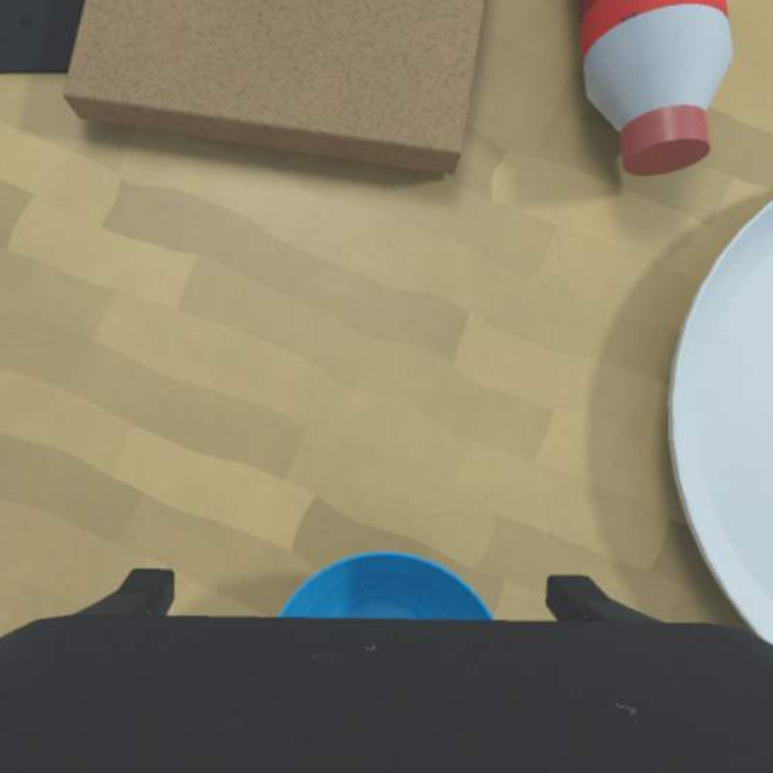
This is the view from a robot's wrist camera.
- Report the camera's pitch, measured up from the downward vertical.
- 9 deg
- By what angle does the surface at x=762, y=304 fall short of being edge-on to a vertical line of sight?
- 90 deg
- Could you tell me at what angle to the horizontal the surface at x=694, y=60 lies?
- 31 deg
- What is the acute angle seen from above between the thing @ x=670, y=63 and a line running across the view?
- 87 deg
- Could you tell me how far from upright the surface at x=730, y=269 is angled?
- 58 deg
